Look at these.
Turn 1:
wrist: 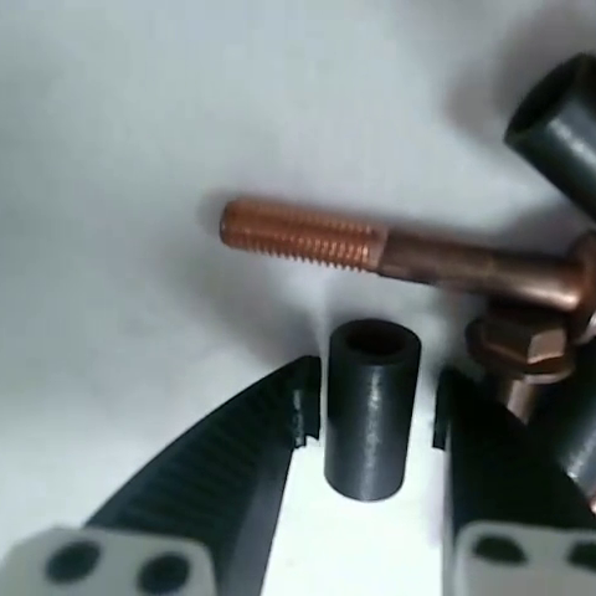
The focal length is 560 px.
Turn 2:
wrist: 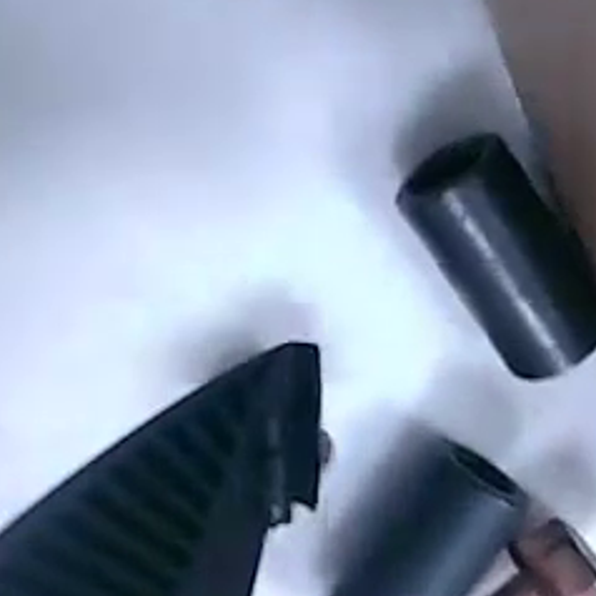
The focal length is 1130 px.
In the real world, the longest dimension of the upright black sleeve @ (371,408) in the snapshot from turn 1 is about 3.6 centimetres.
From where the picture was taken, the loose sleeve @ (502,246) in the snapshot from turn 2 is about 15.6 centimetres away.
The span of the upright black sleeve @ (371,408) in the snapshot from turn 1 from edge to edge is 1.6 centimetres.
